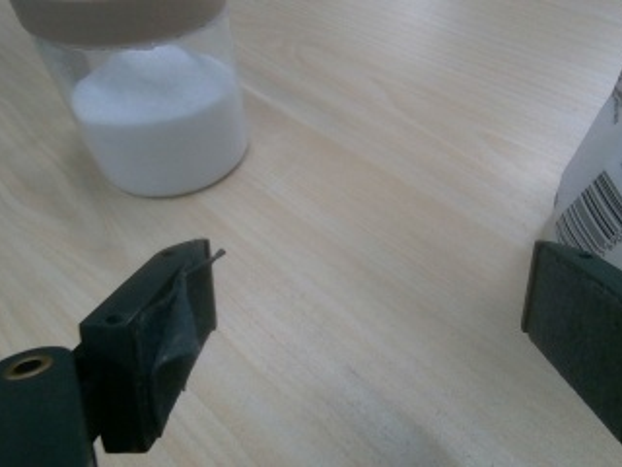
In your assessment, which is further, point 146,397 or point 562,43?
point 562,43

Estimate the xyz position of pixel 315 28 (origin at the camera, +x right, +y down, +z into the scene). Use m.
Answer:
(0.004, -0.162, 0.333)

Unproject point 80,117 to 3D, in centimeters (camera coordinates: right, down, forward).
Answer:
(-9.8, -4.9, 18.3)

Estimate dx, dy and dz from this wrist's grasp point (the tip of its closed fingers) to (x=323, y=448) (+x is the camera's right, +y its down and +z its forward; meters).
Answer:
(-0.010, 0.062, 0.022)

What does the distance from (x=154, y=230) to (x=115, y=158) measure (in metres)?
0.036

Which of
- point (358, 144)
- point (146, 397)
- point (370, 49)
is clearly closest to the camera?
point (146, 397)

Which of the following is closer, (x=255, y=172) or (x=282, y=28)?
(x=255, y=172)

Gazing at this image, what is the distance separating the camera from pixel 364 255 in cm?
18.4

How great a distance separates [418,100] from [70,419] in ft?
0.834

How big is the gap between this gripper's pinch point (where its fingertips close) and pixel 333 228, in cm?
8.4

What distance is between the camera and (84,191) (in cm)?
21.6

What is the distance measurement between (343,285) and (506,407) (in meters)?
0.074

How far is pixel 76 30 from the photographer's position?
0.146 m

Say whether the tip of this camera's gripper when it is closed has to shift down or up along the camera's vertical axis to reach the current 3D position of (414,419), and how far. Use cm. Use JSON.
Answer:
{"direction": "down", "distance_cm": 5.5}

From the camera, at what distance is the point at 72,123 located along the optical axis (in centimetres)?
25.4

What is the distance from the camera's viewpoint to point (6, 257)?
0.189 metres

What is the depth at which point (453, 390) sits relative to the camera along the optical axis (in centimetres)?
14.4

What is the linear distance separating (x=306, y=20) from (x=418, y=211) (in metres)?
0.222

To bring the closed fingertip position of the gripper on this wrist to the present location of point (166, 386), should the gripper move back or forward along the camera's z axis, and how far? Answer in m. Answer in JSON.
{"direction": "back", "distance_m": 0.039}

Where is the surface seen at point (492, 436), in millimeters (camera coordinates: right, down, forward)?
(59, 66, 134)

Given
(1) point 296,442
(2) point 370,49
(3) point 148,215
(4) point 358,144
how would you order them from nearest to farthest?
(1) point 296,442
(3) point 148,215
(4) point 358,144
(2) point 370,49

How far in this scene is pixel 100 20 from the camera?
5.64 inches

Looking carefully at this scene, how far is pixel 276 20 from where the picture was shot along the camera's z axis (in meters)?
0.343

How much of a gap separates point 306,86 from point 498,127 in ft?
0.403

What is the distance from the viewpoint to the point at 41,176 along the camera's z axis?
0.735 ft

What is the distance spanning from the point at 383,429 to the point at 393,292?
0.053 metres

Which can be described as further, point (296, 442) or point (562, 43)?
point (562, 43)
